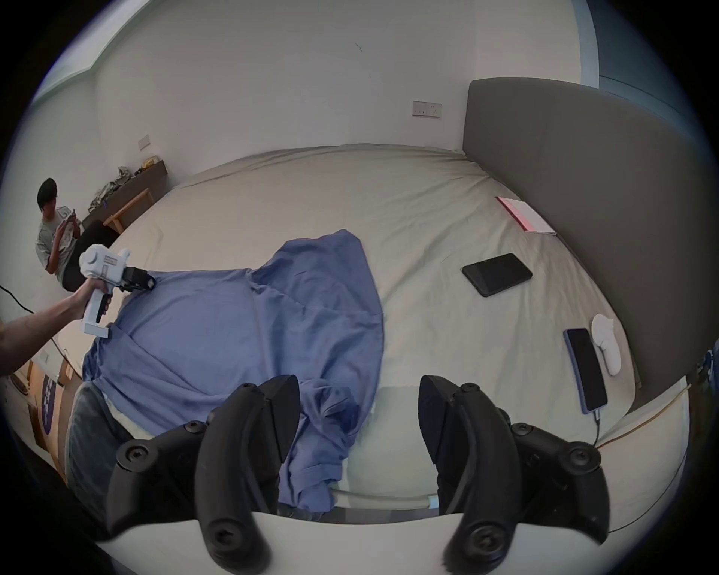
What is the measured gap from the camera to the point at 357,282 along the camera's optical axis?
13.92 inches

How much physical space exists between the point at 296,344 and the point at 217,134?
1.602 metres

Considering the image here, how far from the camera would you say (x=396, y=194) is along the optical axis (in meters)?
0.590

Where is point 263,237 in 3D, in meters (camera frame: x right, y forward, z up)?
(-0.231, 0.469, 0.120)

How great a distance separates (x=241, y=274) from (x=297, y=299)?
0.143 meters

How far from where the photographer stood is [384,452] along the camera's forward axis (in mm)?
192

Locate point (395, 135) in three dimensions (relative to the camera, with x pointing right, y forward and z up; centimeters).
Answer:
(21.9, 107.1, 92.9)

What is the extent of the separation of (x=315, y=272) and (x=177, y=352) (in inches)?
11.46

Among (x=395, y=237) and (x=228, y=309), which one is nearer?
(x=228, y=309)

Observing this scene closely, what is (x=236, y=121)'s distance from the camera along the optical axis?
941mm

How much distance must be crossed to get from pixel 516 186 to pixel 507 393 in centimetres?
80.2

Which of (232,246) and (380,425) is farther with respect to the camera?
(232,246)

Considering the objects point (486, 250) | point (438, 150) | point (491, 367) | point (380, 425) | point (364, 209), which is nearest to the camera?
point (380, 425)

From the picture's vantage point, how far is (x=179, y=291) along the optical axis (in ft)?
1.172

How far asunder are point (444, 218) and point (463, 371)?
38.8cm

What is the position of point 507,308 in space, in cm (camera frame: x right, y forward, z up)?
(25.7, 31.3, -3.5)

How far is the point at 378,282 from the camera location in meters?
0.360

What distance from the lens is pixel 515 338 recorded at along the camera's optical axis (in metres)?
0.275

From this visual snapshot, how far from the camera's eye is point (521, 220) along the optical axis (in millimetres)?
512

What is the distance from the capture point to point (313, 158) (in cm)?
92.6

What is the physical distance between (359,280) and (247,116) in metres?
1.413

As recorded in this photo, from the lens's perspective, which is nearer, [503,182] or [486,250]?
[486,250]

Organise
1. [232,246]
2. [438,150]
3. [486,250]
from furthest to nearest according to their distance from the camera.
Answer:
1. [438,150]
2. [232,246]
3. [486,250]
